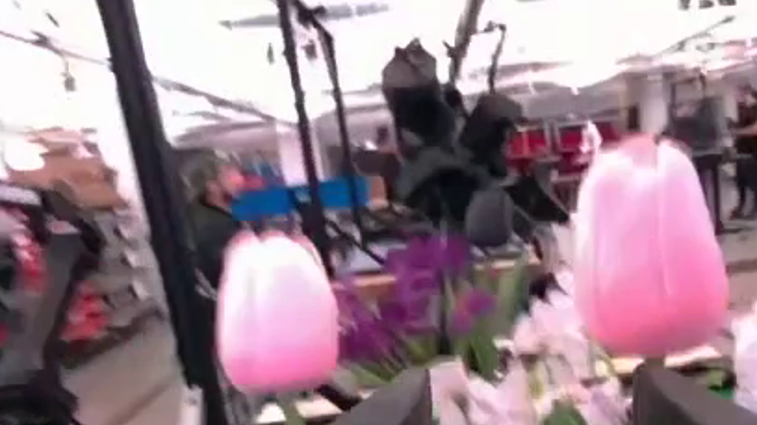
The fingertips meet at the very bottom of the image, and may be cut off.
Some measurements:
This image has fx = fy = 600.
Q: lateral offset of the pink tulip bud at (648, 264) from the gripper fingers?
A: right 1 inch
Q: I need the approach-axis distance from the fingertips to the pink tulip bud at (648, 264).
A: about 1 inch
